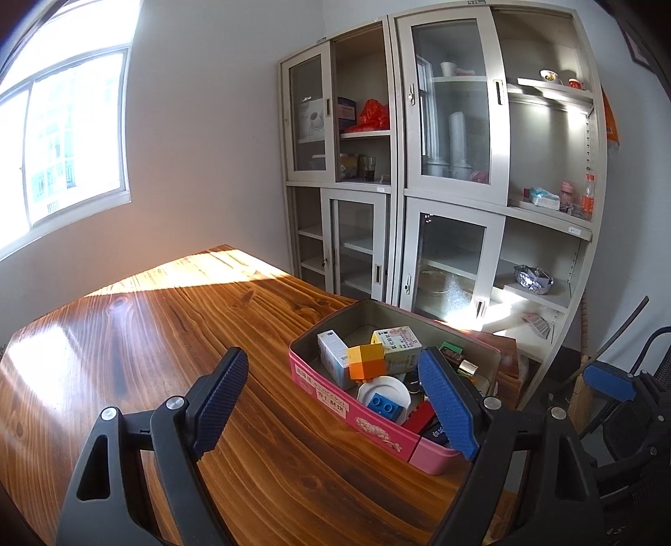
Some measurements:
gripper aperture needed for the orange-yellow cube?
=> I'd estimate 4 cm.
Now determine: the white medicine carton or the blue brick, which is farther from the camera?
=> The white medicine carton.
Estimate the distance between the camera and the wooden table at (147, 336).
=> Approximately 41 cm.
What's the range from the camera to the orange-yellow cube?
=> Estimated at 27 cm.
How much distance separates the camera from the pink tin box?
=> Looks like 27 cm.
